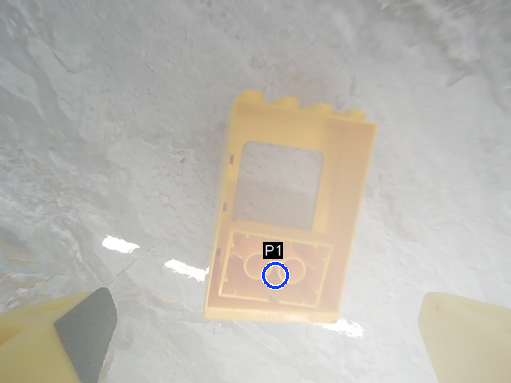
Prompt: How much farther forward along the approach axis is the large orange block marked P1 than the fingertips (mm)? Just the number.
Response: 51

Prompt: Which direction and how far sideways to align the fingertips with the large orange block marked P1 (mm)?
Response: right by 6

